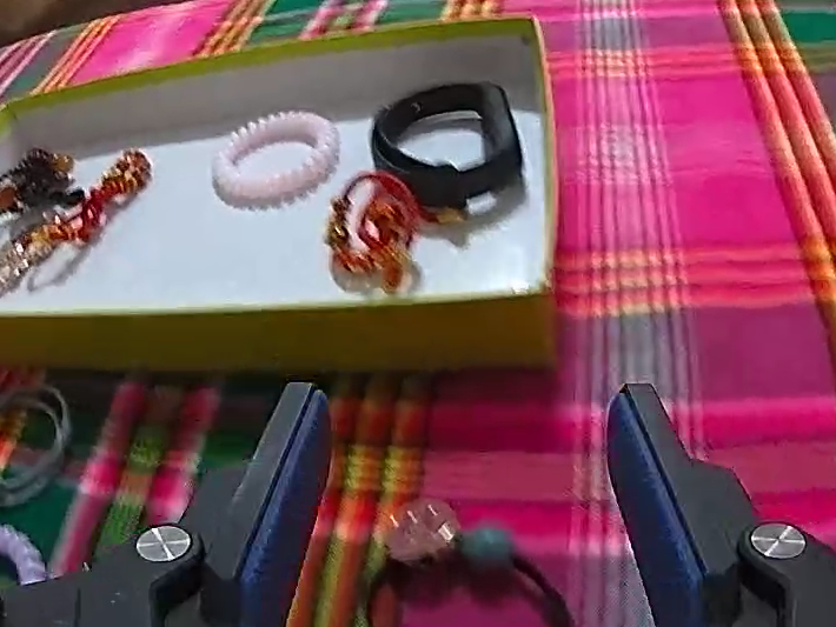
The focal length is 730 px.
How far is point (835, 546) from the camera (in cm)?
14.5
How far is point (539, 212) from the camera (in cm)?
24.7
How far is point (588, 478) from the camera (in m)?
0.17
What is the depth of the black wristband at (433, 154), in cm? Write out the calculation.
Actual size: about 4.7 cm
Endpoints: (391, 174), (512, 119)
Size in pixels = sqrt((512 - 391)^2 + (174 - 119)^2) = 133 px
Depth = focal length * actual size / size in pixels = 730 * 4.7 / 133 = 25.8 cm
